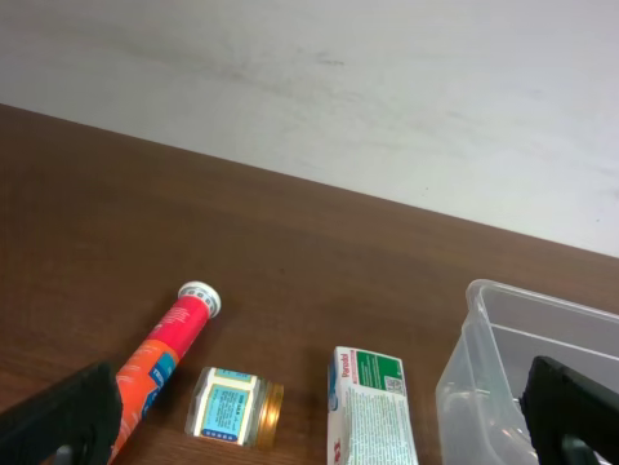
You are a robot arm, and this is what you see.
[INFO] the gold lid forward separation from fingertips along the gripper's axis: 9.8 cm
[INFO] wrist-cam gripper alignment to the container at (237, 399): left: 5.0 cm, then down: 11.9 cm
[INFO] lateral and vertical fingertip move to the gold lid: left: 3.2 cm, then down: 12.7 cm
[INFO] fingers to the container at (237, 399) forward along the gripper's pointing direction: 10.2 cm
